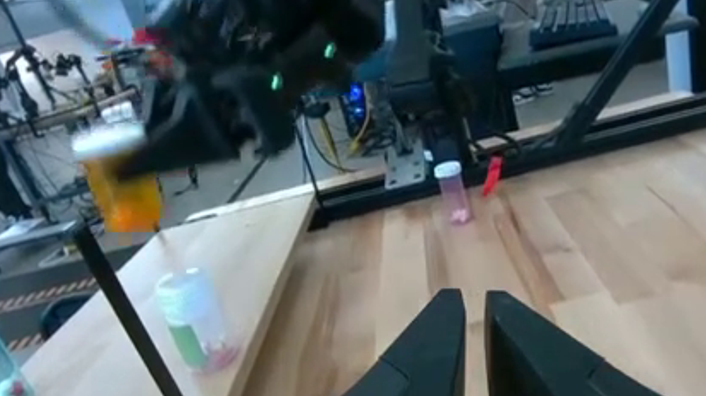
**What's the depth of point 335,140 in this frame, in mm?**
Approx. 1349 mm.

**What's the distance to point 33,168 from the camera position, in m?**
Approx. 3.790 m.

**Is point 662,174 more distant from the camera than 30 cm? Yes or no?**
Yes.

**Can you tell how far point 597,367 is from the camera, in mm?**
Approx. 68 mm.

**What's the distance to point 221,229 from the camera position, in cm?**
Approx. 63.3 cm.

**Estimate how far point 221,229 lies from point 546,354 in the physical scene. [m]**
Approx. 0.585 m.

